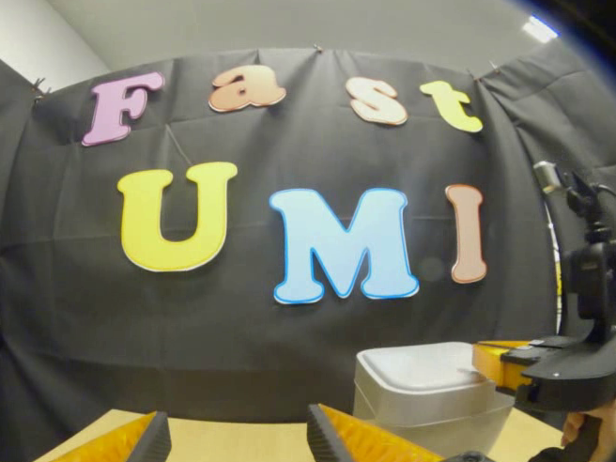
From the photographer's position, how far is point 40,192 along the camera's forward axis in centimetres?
45.6

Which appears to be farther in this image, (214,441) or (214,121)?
(214,121)

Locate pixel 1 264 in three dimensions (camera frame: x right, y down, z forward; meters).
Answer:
(-0.653, 0.048, 0.397)

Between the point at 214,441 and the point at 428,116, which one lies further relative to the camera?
the point at 428,116

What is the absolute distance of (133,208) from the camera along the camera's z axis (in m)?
0.472

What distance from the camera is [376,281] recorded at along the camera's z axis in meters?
0.490

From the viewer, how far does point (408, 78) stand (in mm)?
636

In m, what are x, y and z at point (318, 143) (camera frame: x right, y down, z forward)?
(0.027, -0.185, 0.543)

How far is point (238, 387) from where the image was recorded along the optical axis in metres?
0.433

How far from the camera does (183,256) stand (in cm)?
46.5

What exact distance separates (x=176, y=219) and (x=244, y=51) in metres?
0.510

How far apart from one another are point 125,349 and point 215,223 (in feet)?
0.998

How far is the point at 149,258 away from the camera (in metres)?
0.455

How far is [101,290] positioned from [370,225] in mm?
491

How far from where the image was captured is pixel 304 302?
0.469 m

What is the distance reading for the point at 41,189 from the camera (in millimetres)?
458

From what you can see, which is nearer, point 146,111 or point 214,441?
point 214,441

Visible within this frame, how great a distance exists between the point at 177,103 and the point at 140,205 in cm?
26.8

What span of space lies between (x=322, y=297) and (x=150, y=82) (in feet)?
2.116

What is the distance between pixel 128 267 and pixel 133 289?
1.87 inches

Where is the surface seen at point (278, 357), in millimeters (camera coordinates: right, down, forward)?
(-41, 234, 454)
